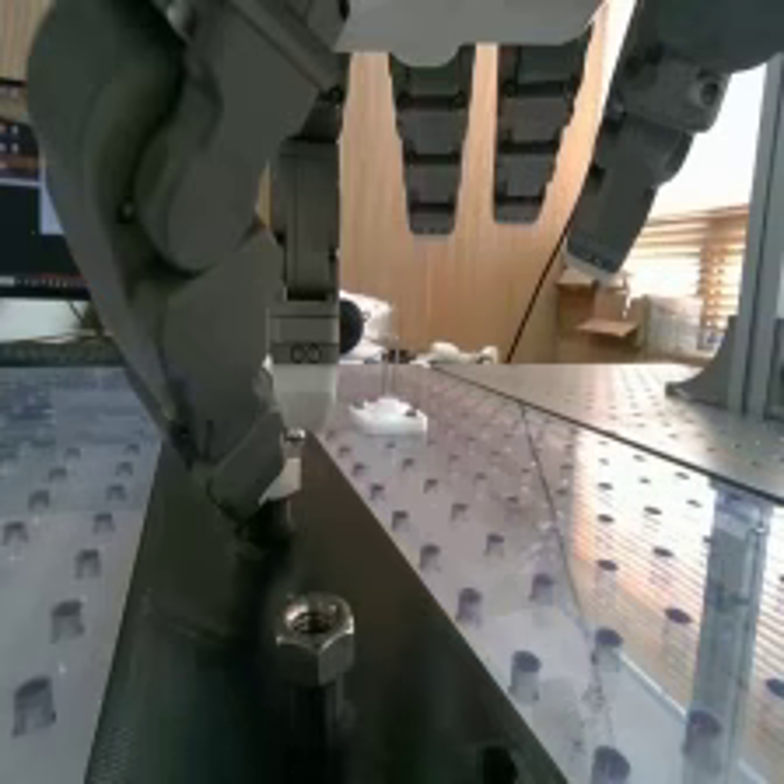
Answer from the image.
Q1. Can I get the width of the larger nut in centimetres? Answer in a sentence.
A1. The larger nut is roughly 1.2cm across.

